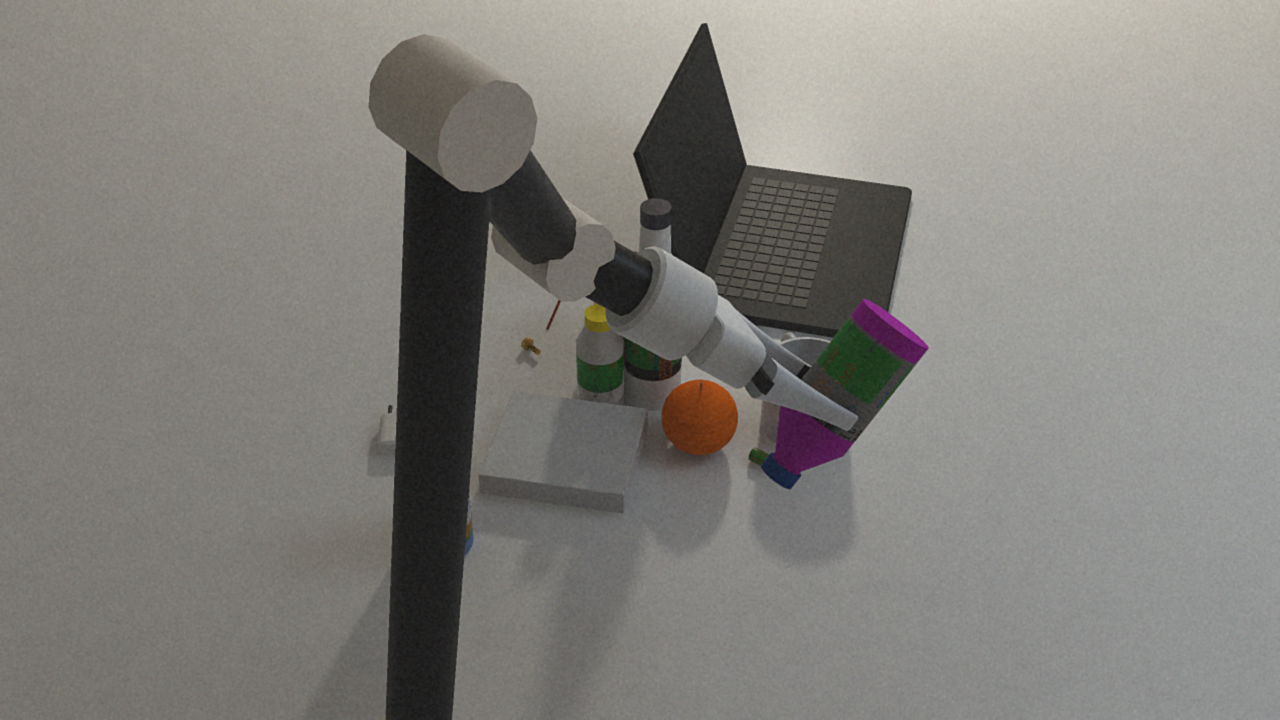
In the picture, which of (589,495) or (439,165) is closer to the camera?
(439,165)

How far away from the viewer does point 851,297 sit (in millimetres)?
1566

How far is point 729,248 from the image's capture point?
1.642 metres

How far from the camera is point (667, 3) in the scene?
7.267 ft

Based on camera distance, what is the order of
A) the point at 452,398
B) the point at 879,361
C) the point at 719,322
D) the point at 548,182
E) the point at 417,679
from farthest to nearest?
1. the point at 879,361
2. the point at 719,322
3. the point at 417,679
4. the point at 548,182
5. the point at 452,398

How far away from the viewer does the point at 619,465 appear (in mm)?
1323

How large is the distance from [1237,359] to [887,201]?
457mm

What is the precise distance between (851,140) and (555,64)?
471mm

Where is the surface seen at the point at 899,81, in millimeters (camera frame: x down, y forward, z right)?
(-409, 2009, 381)

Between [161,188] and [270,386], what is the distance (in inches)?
17.89

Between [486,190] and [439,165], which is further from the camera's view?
[486,190]

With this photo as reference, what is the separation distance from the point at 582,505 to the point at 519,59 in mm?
958

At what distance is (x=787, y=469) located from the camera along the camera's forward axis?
42.02 inches

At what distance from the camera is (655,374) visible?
1.395 meters

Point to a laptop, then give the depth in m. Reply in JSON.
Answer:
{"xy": [765, 215], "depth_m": 1.698}

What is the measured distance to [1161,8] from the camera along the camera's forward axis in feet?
7.275

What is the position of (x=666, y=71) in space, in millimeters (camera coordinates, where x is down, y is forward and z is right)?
(-428, 2028, 39)

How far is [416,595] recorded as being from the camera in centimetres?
82.5
